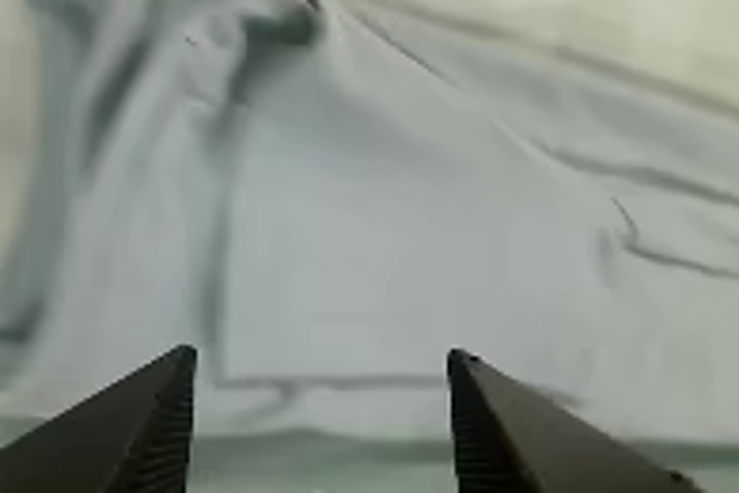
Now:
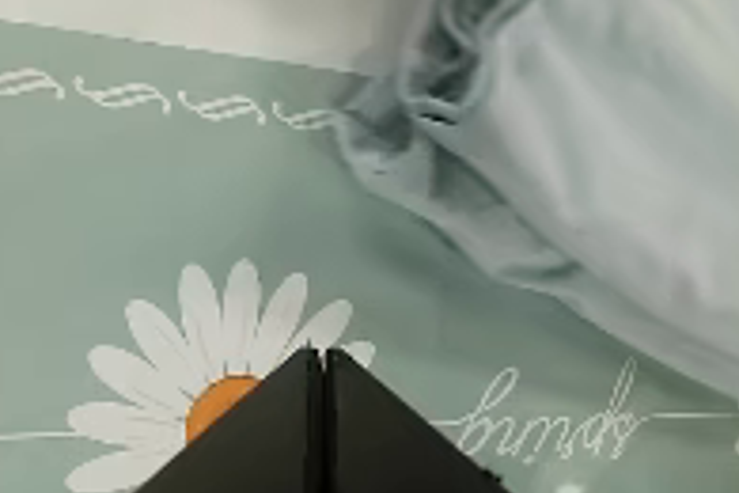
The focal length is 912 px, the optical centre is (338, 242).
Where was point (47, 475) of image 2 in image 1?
out of view
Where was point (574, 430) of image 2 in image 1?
out of view
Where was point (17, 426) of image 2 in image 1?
out of view
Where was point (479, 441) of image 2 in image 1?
out of view
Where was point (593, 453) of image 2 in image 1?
out of view
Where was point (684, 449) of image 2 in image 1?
out of view
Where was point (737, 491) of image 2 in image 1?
out of view
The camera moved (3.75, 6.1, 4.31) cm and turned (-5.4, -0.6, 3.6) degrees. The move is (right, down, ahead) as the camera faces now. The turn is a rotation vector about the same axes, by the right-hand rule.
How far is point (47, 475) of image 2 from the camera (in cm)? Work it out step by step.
In image 1: out of view, so can't triangulate
Depth ~ 29.7 cm
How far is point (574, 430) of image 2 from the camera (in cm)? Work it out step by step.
In image 1: out of view, so can't triangulate
Depth ~ 38.8 cm
